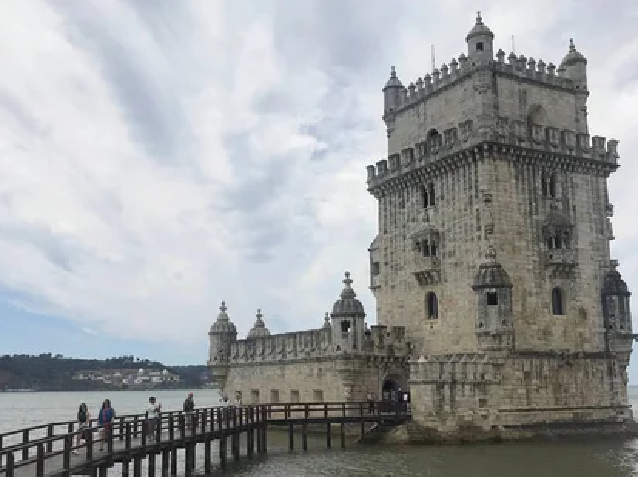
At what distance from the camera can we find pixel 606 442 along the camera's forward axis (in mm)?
36602

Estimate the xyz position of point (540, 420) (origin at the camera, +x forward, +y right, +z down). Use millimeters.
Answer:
(36152, 11305, 9370)

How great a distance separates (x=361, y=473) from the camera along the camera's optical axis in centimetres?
2623

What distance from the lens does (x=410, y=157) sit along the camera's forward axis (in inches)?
1653

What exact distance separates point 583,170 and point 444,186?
8.22 meters

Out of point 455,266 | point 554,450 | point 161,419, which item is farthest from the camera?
point 455,266

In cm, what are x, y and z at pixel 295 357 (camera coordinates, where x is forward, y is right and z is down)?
(4426, -152, 761)

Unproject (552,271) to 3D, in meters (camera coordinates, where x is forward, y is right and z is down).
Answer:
(38.24, 12.45, 1.81)

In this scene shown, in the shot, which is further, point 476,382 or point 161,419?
point 476,382

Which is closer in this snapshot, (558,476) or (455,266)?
(558,476)

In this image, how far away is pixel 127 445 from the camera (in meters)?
21.4

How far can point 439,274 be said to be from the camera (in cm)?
3918

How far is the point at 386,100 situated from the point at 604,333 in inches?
758

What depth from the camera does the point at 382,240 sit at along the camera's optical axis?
43.8 meters

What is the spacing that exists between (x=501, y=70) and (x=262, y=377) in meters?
24.5

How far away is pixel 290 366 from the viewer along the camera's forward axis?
44.6 meters

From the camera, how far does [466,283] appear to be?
37.6m

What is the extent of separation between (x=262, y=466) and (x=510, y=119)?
889 inches

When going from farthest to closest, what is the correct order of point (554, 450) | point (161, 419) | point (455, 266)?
point (455, 266) → point (554, 450) → point (161, 419)

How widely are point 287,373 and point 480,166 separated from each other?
1776cm

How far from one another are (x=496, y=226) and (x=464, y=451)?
12.0 metres

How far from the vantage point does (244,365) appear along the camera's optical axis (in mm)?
48980

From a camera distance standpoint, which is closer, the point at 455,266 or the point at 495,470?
the point at 495,470
